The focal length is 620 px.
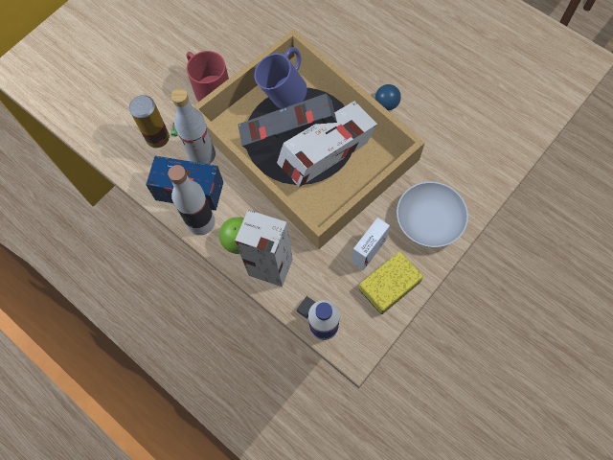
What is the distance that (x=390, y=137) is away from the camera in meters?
1.35

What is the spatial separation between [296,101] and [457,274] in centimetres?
97.6

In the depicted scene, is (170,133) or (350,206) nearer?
(350,206)

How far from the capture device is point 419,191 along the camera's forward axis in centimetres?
129.7

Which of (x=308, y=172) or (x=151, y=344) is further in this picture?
(x=151, y=344)

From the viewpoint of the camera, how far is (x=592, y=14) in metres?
2.42

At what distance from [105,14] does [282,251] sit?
816 millimetres

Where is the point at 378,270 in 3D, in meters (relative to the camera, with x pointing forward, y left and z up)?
(1.221, -0.142, -0.080)

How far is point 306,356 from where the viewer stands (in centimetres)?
197.0

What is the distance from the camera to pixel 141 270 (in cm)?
209.0

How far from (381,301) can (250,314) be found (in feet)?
2.95

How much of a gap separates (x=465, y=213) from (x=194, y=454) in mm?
710

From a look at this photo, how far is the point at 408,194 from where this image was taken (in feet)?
4.22

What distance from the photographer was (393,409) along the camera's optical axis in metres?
1.90

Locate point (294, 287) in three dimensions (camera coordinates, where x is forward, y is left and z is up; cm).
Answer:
(125.3, 2.4, -11.5)

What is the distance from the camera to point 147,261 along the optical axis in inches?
82.76

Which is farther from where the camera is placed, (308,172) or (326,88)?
(326,88)
